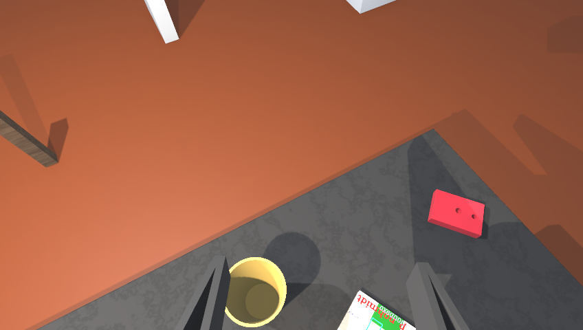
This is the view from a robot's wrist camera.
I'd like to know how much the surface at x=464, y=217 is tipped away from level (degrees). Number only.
1
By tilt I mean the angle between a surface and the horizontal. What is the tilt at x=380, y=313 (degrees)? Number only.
0
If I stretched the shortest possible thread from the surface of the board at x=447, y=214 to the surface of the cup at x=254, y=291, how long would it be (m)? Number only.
0.231
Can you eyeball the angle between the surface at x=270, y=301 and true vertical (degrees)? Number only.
90
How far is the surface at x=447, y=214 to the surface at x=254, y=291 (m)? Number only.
0.287
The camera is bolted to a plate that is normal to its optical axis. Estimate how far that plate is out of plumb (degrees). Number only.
60
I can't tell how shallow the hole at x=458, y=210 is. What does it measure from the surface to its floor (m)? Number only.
0.005
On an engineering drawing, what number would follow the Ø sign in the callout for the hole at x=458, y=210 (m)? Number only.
0.009
